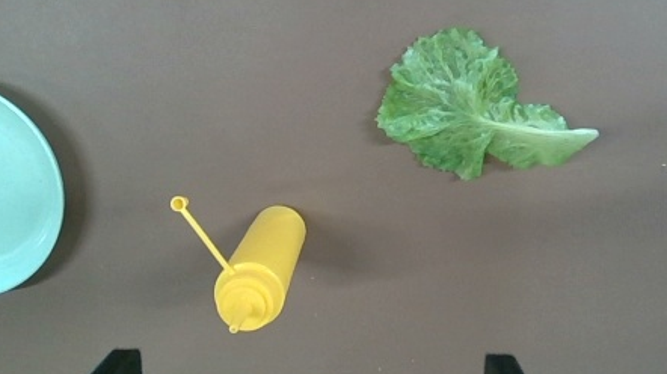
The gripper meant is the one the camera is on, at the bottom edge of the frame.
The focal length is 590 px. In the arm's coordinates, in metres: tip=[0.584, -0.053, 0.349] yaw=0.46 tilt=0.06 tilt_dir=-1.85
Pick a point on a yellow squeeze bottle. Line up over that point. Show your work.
Yellow squeeze bottle: at (254, 279)
Where the gripper would land: (357, 157)
Error right in the picture ~ -0.063 m
Error up in the picture ~ -0.056 m
Picture right, in the arm's axes = (cos(yaw), sin(yaw)) = (cos(0.46), sin(0.46)) = (0.896, 0.444)
Picture up, in the arm's axes = (-sin(yaw), cos(yaw)) = (-0.444, 0.896)
Move = error right * picture right + error up * picture up = -0.063 * (0.896, 0.444) + (-0.056) * (-0.444, 0.896) = (-0.032, -0.078) m
New position = tip + move = (0.584, -0.053) + (-0.032, -0.078) = (0.552, -0.131) m
Length of the move = sqrt((-0.032)**2 + (-0.078)**2) = 0.084 m
Lined up before the move (within 0.02 m)? 0.084 >= 0.02, so no
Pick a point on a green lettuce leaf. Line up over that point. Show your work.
Green lettuce leaf: at (451, 107)
Where the gripper would land: (357, 157)
Error right in the picture ~ 0.079 m
Error up in the picture ~ 0.045 m
Picture right, in the arm's axes = (cos(yaw), sin(yaw)) = (cos(0.46), sin(0.46)) = (0.896, 0.444)
Picture up, in the arm's axes = (-sin(yaw), cos(yaw)) = (-0.444, 0.896)
Move = error right * picture right + error up * picture up = 0.079 * (0.896, 0.444) + 0.045 * (-0.444, 0.896) = (0.051, 0.075) m
New position = tip + move = (0.584, -0.053) + (0.051, 0.075) = (0.635, 0.022) m
Length of the move = sqrt(0.051**2 + 0.075**2) = 0.091 m
Lined up before the move (within 0.02 m)? 0.091 >= 0.02, so no
